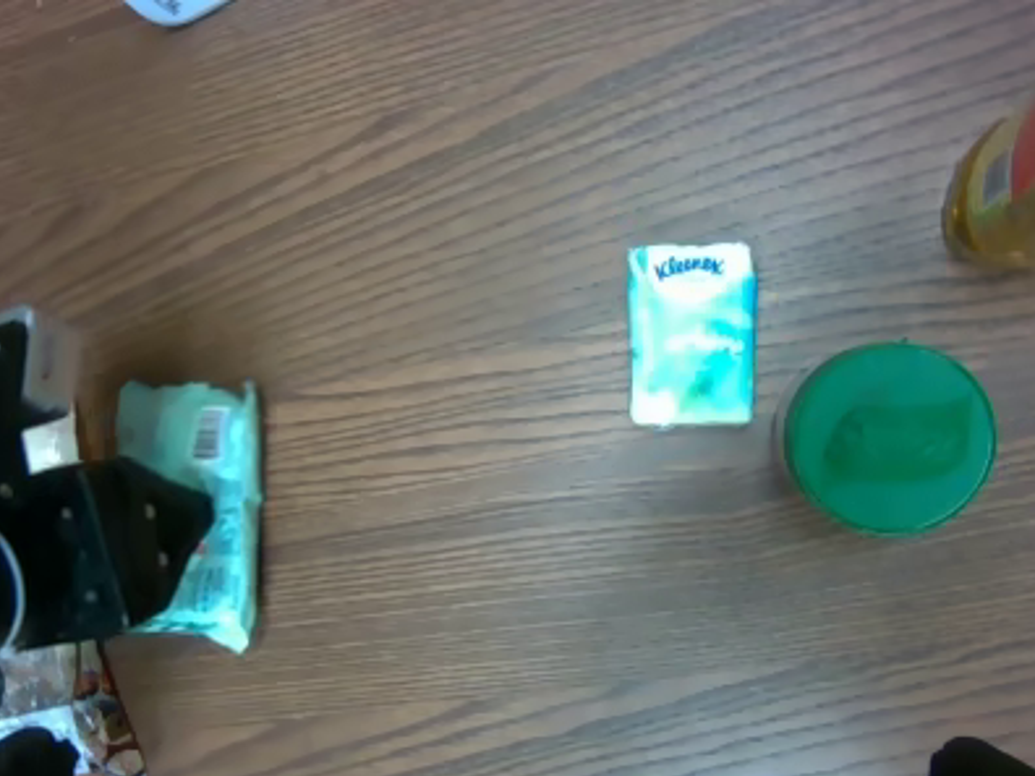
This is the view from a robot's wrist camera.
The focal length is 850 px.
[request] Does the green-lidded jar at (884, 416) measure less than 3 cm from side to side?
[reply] No.
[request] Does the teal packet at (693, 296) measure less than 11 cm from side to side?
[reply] Yes.
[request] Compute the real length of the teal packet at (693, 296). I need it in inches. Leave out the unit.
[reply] 3
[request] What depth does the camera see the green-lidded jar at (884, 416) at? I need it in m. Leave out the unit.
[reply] 0.28
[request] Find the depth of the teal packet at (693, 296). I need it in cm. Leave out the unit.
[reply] 35
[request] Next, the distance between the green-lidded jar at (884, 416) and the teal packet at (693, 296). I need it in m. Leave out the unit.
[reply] 0.10
